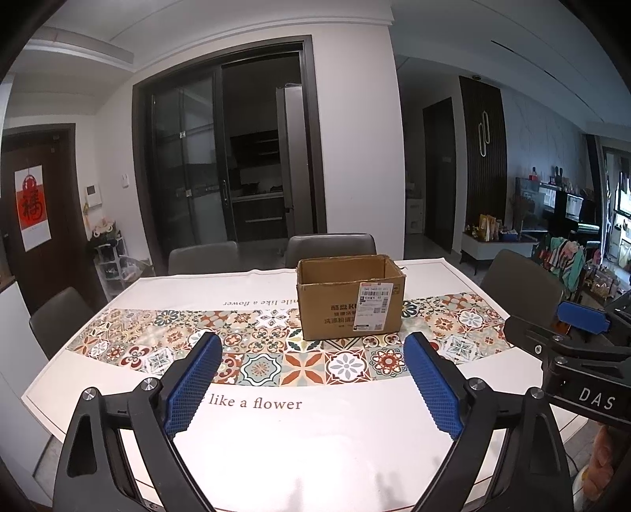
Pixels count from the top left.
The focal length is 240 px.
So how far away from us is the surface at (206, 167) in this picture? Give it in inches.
approx. 65.5 inches

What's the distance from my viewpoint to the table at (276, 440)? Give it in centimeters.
approx. 31.7 centimeters

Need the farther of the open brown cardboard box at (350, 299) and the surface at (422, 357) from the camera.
the open brown cardboard box at (350, 299)

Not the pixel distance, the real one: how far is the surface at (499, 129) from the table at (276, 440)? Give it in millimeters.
approx. 3396 millimeters

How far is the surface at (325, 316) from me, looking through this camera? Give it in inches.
approx. 20.6 inches

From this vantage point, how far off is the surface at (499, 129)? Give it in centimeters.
approx. 189.6 centimeters

